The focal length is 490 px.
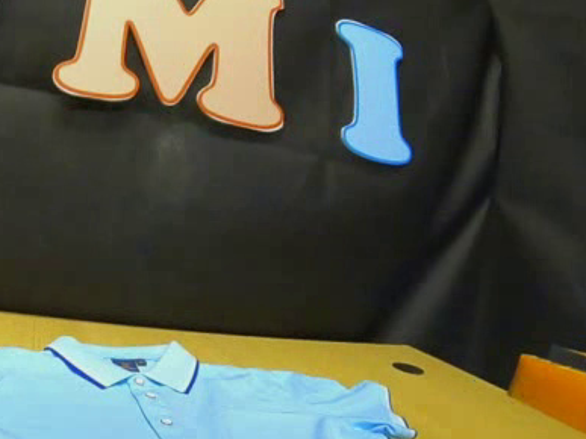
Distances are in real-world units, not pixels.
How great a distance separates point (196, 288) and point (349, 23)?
56.7cm

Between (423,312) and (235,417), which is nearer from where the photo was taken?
(235,417)

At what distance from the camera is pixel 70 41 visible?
21.40 inches

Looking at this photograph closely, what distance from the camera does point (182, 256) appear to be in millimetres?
643

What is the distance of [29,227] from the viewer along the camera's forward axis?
535mm

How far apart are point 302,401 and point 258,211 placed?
0.327 meters

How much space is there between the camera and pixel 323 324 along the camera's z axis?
0.769 m

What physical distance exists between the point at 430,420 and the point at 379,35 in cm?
68.2

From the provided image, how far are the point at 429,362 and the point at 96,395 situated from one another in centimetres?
56.0

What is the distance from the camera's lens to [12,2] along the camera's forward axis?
498 millimetres

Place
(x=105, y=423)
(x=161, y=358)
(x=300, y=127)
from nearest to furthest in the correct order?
1. (x=105, y=423)
2. (x=161, y=358)
3. (x=300, y=127)

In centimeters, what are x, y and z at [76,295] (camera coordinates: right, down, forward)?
(-28.0, 11.3, 57.7)

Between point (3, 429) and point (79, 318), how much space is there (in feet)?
1.161

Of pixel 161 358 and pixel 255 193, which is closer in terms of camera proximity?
pixel 161 358

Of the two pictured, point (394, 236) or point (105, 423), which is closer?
point (105, 423)

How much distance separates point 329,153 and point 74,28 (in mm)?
414

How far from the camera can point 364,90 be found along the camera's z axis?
2.578 ft

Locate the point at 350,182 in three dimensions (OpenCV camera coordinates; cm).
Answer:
(9.4, -6.6, 77.0)

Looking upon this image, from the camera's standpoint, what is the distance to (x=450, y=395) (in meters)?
0.572

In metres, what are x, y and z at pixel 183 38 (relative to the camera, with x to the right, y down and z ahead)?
(-0.125, -0.285, 0.625)

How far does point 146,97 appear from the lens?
1.971 feet

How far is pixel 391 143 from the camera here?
80.8cm

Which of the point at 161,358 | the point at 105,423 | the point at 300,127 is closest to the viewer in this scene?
the point at 105,423
